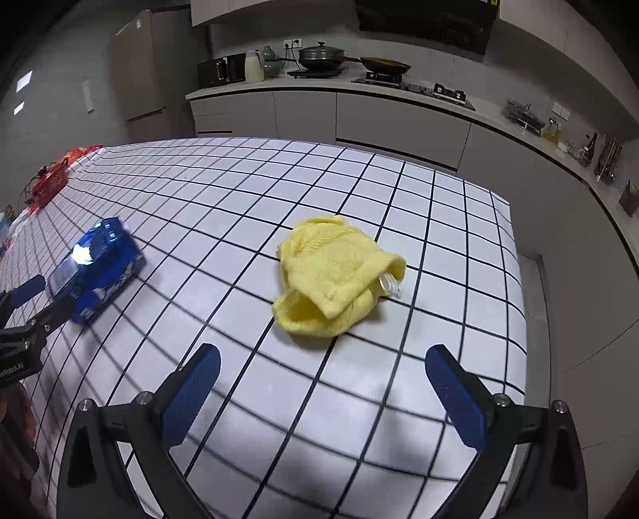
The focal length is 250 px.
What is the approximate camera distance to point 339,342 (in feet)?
0.523

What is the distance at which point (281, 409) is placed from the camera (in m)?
0.132

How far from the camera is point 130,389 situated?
0.426 feet

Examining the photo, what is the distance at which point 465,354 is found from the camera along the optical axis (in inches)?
5.85

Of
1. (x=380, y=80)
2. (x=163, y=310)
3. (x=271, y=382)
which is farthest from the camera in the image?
(x=380, y=80)

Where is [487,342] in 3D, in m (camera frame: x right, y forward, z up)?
(0.129, 0.152, -0.051)

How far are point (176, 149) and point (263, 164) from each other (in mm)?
257

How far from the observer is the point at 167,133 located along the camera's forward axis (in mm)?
1499

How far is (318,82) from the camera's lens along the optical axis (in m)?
1.087

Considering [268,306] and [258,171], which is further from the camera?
[258,171]

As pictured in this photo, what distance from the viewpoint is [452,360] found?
0.087 metres

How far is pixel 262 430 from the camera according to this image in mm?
123

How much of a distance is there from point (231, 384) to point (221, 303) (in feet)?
0.212

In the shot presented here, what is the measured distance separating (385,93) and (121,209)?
1.299 meters

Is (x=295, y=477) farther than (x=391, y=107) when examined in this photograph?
No

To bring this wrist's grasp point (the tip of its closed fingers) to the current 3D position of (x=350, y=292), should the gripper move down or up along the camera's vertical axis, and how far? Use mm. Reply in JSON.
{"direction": "up", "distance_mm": 27}

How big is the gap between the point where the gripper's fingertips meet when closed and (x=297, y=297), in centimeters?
3.2

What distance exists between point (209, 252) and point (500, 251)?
295mm

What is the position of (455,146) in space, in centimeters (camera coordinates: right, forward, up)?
(73.4, 105.9, 70.6)

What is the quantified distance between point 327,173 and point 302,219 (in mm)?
95

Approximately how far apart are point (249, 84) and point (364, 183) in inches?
62.30

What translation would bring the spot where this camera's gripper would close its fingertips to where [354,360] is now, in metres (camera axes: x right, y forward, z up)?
(0.020, 0.022, -0.018)

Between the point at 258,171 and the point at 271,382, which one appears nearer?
the point at 271,382

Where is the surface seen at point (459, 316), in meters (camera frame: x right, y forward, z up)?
(0.108, 0.168, -0.032)

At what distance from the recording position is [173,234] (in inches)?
9.06

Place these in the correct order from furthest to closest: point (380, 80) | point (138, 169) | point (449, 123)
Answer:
point (380, 80) → point (449, 123) → point (138, 169)

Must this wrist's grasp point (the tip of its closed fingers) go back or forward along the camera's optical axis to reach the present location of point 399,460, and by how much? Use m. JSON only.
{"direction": "back", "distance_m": 0.020}
